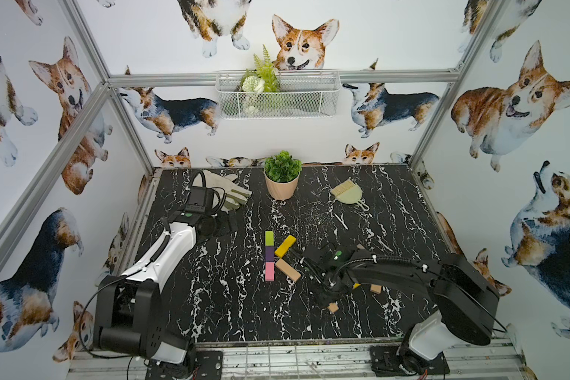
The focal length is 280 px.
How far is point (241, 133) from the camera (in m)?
1.15
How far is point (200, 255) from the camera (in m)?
0.97
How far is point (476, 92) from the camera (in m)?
0.91
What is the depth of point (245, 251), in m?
0.98
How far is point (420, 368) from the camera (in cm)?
65.7
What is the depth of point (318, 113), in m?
0.92
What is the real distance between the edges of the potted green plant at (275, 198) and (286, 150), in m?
0.19
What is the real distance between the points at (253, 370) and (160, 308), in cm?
42.7
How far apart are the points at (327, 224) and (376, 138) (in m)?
0.44
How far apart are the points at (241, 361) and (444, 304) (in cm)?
56.0
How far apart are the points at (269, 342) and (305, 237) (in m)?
0.36
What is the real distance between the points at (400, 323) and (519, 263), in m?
0.36
